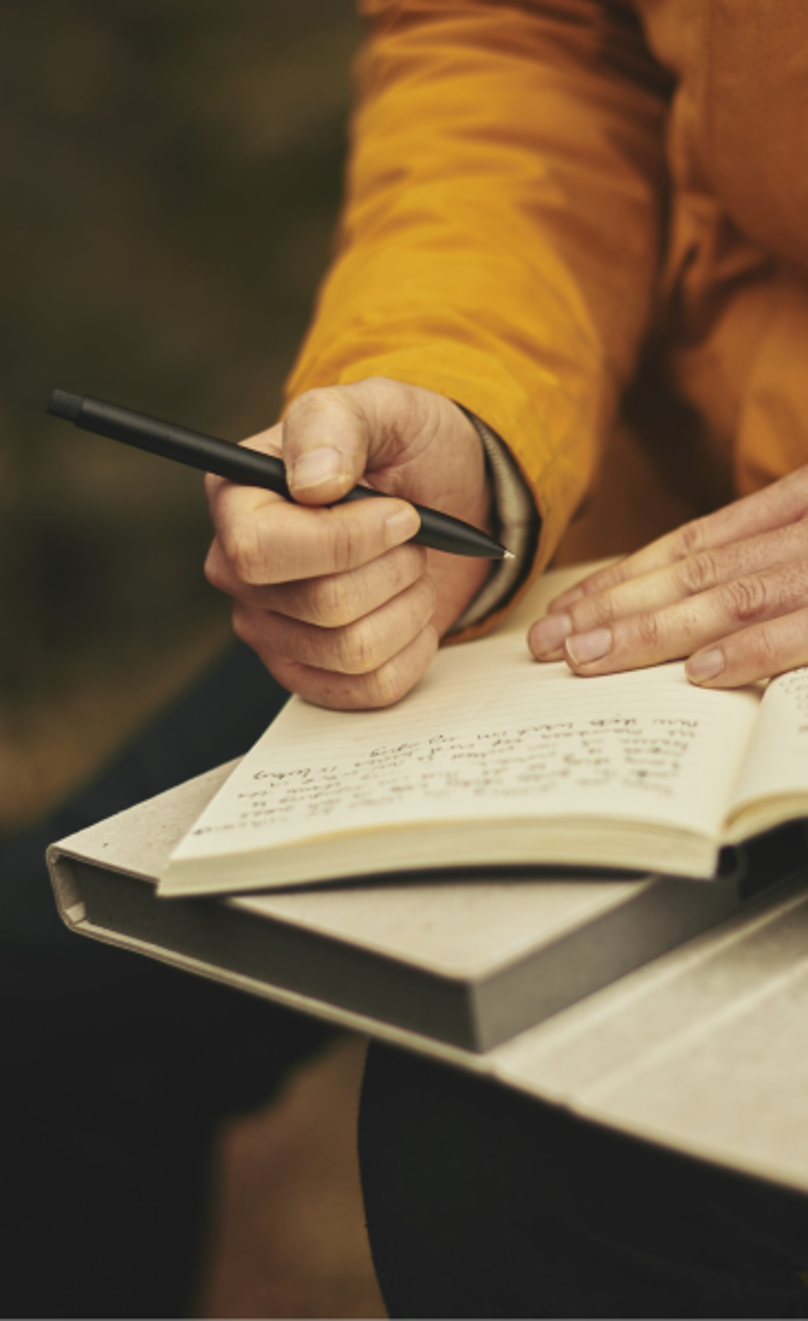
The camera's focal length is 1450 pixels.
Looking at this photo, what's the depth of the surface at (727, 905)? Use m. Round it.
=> 0.33 m.
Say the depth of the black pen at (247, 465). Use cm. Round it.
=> 39 cm.
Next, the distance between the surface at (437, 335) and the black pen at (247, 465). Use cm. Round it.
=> 11 cm.
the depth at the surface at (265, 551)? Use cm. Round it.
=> 38 cm.
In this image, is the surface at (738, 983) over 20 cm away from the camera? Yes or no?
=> Yes.
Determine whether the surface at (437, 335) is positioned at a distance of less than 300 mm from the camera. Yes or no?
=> No.
